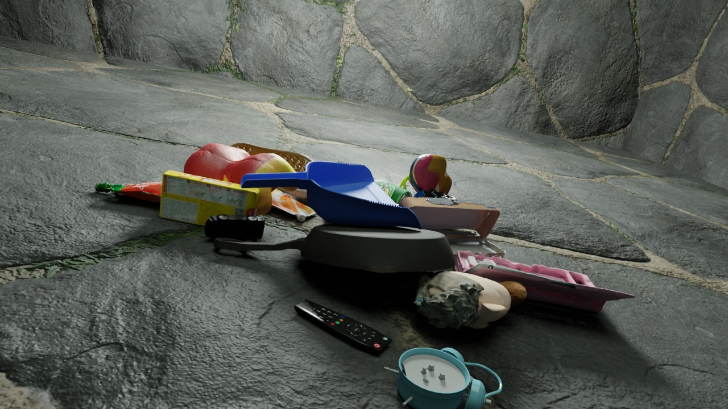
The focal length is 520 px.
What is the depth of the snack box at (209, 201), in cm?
84.2
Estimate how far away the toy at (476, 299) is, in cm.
69.9
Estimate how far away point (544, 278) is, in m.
0.786
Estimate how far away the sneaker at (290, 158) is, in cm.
106.5
